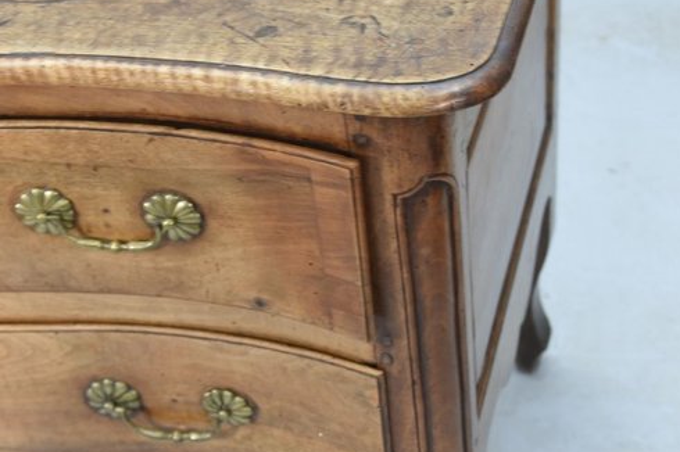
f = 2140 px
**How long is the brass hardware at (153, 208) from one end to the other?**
0.14m

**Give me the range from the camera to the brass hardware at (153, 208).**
1.63m

